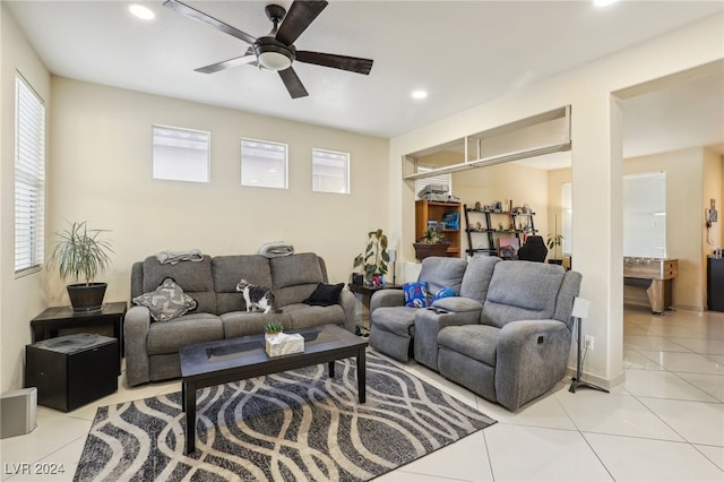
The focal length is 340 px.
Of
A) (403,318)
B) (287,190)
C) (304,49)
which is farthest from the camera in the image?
(287,190)

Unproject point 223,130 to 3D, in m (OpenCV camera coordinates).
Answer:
(-1.67, -1.33, 4.15)

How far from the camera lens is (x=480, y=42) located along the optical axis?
8.95ft

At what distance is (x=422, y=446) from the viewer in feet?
6.84

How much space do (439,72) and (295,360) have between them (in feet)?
9.22

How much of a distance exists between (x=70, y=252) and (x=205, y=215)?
1.28 m

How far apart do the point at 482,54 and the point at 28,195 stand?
159 inches

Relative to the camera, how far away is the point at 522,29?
256 centimetres

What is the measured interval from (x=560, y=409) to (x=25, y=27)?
4885mm

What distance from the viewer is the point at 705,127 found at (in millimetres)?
4691

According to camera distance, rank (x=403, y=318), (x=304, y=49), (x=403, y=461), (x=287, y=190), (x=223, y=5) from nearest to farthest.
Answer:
(x=403, y=461)
(x=223, y=5)
(x=304, y=49)
(x=403, y=318)
(x=287, y=190)

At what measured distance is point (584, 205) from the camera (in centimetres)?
307

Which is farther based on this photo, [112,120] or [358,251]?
[358,251]

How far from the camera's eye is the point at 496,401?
2594mm

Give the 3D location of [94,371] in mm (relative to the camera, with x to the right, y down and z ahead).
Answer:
(-2034, 993, 2619)

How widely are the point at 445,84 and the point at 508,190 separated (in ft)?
13.9

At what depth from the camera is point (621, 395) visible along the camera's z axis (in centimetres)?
278

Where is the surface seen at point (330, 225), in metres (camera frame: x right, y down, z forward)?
(-0.44, -0.22, 4.91)

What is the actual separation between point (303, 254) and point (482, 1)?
124 inches

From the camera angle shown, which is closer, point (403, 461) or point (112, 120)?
point (403, 461)

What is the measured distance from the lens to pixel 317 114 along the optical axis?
4.33 m

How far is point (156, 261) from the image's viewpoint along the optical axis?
352 cm

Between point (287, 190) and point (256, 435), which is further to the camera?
point (287, 190)
